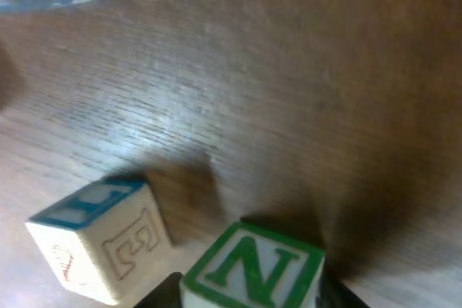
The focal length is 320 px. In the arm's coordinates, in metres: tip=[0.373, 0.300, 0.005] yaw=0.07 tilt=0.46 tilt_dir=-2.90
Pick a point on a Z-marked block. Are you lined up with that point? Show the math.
Z-marked block: pixel (249, 287)
Where the gripper would land: (251, 289)
Error right in the picture ≈ 0.004 m
Error up in the picture ≈ 0.010 m
Picture right, in the arm's axes = (cos(yaw), sin(yaw)) = (cos(0.07), sin(0.07)) = (0.998, 0.070)
Picture up, in the arm's axes = (-sin(yaw), cos(yaw)) = (-0.070, 0.998)
Move = error right × picture right + error up × picture up = 0.004 × (0.998, 0.070) + 0.010 × (-0.070, 0.998) = (0.003, 0.010) m
Goal = tip + move = (0.373, 0.300) + (0.003, 0.010) = (0.376, 0.310) m
Length of the move = √(0.003² + 0.010²) = 0.010 m
Lined up (within 0.02 m)? 0.010 < 0.02, so yes
